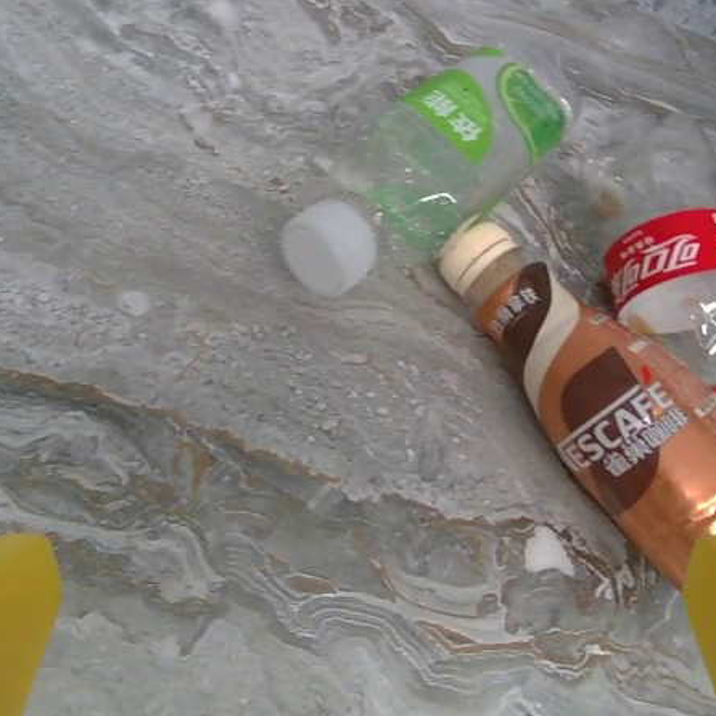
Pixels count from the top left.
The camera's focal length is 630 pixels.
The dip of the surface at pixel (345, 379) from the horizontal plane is 0°.
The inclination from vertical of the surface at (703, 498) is 50°.
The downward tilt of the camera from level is 58°.
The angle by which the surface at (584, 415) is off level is 68°.
